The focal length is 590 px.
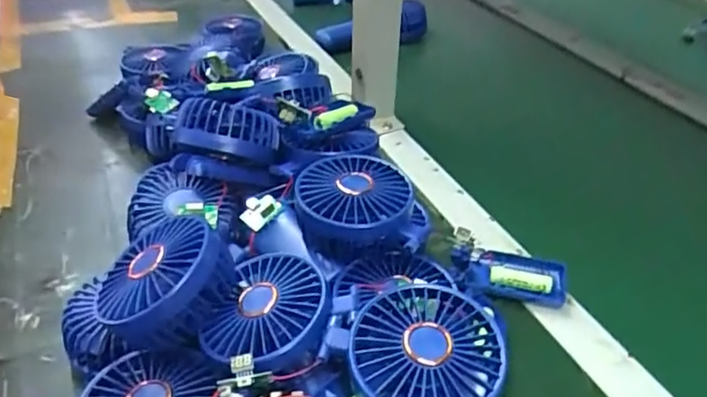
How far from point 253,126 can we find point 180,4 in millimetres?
566

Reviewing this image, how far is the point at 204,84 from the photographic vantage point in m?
0.573

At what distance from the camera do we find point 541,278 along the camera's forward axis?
1.572 ft

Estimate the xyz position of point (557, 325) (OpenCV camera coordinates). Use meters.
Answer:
(0.159, 0.100, 0.461)

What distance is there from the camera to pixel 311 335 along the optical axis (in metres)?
0.357

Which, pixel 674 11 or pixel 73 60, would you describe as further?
pixel 674 11

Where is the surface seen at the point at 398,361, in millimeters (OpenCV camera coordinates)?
(25, 90, 324)

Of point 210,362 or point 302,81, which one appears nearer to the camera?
point 210,362

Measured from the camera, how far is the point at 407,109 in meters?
0.881

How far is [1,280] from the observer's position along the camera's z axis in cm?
48.7

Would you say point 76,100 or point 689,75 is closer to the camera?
point 76,100

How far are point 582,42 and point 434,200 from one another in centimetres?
53.1

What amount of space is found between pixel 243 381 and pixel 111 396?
97mm

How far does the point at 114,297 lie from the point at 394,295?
178 millimetres

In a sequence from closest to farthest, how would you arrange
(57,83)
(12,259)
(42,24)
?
(12,259) < (57,83) < (42,24)

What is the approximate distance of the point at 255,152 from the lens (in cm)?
47.8

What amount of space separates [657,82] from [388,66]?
1.303ft

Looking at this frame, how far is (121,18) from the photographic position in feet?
2.897

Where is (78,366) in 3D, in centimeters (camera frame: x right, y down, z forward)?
(-18.8, 11.5, 40.3)

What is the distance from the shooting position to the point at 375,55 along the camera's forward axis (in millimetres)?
675

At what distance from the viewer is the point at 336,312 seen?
14.76 inches

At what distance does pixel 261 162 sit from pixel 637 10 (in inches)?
44.75

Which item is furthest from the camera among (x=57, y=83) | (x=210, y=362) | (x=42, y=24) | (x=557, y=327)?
(x=42, y=24)
